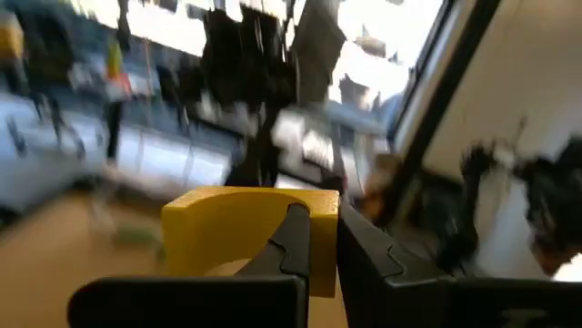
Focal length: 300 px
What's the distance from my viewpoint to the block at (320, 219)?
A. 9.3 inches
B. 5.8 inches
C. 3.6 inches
C
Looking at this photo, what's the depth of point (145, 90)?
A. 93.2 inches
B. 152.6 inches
A
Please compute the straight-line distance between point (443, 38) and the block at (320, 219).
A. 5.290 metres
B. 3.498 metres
B
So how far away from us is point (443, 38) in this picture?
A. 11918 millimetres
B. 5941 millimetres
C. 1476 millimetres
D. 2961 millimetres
D
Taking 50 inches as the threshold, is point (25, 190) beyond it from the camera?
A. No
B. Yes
B
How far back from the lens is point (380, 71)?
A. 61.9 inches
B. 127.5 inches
B
